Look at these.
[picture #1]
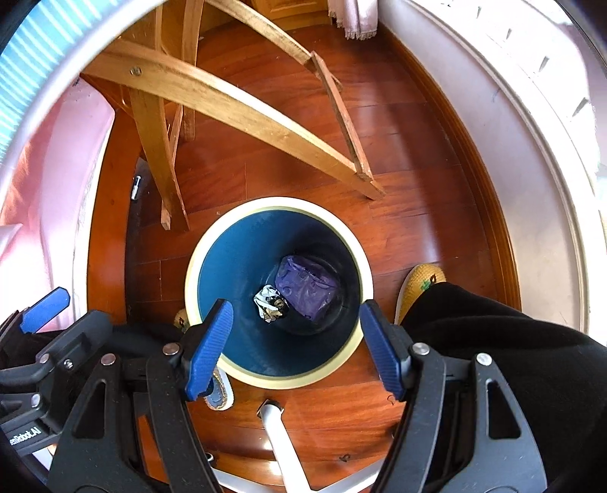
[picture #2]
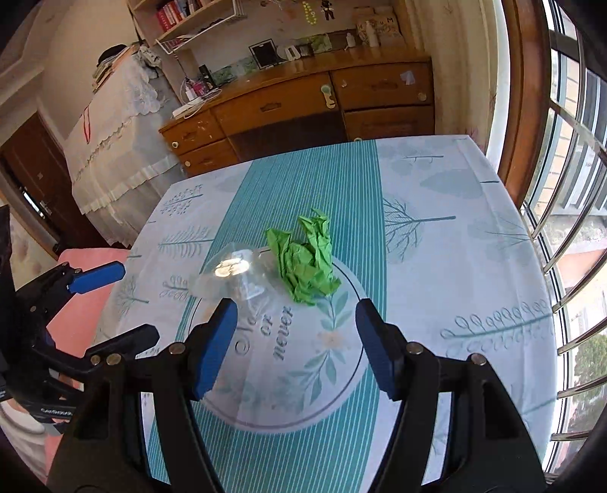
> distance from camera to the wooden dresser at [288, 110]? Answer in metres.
0.770 metres
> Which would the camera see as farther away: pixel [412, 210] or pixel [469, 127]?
pixel [469, 127]
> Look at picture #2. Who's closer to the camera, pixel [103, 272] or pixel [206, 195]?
pixel [103, 272]
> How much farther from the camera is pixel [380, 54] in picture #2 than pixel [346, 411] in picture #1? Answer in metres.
0.177 metres
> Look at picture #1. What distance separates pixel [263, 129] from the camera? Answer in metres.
0.254 metres
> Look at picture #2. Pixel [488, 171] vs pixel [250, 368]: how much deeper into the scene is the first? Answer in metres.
0.045 metres
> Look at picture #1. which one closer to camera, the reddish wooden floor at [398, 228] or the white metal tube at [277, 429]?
the white metal tube
